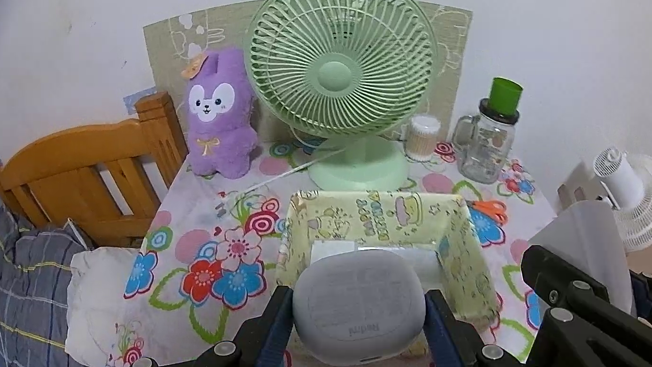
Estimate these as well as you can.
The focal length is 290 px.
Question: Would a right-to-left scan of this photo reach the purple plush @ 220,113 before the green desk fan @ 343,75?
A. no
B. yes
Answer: A

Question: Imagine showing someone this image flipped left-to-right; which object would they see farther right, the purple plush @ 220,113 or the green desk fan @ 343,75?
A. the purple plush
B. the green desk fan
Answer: A

